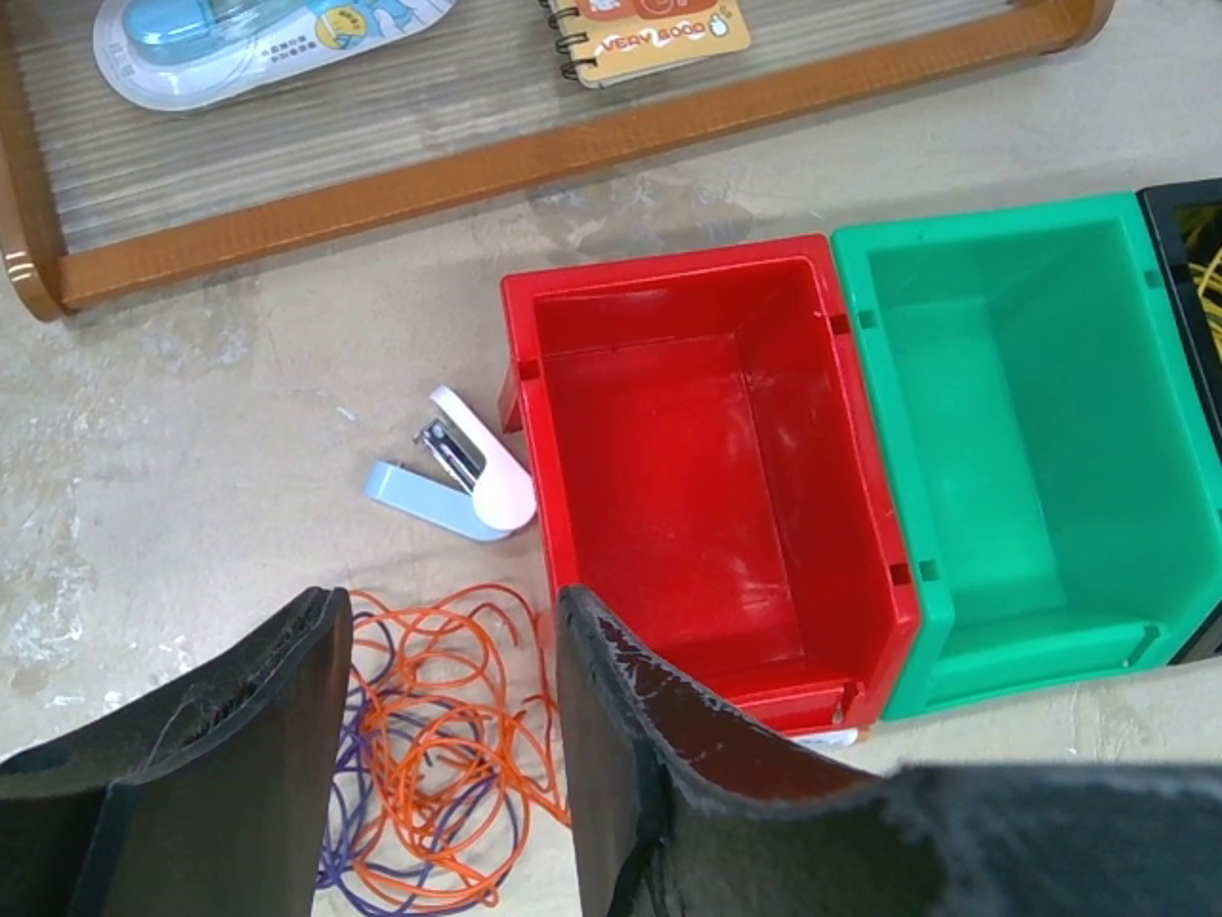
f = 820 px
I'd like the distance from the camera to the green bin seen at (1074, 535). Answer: ~344 millimetres.
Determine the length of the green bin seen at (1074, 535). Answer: ~182 millimetres.
